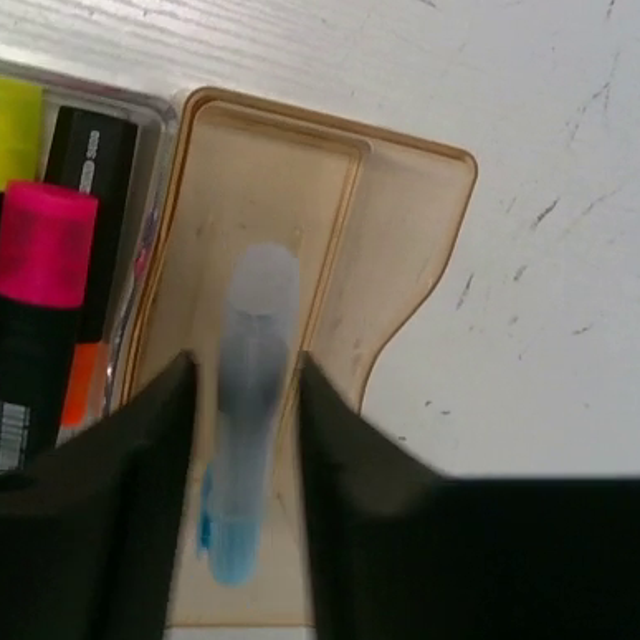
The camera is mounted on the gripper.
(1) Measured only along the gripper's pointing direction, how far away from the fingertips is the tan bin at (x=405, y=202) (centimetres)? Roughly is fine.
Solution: 10 cm
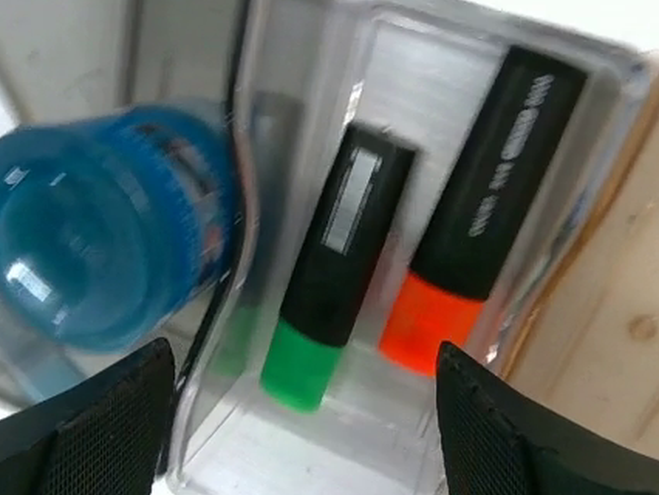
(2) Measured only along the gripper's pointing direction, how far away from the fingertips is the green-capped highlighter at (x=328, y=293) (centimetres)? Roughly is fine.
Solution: 4 cm
